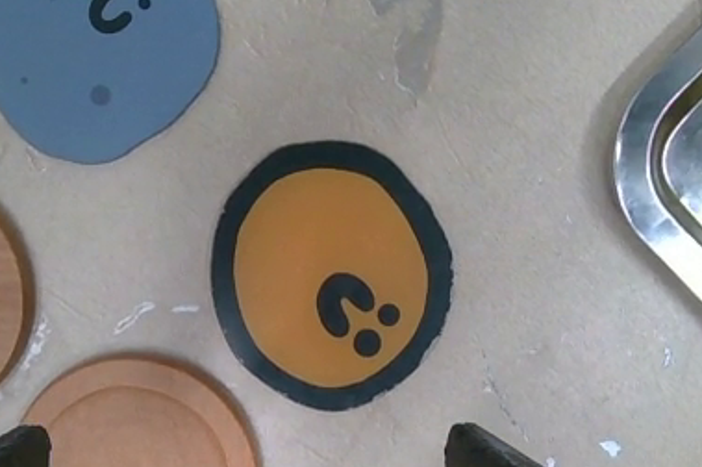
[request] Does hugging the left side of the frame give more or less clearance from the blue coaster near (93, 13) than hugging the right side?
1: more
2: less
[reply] 2
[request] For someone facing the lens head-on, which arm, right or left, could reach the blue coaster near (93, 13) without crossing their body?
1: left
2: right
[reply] 2
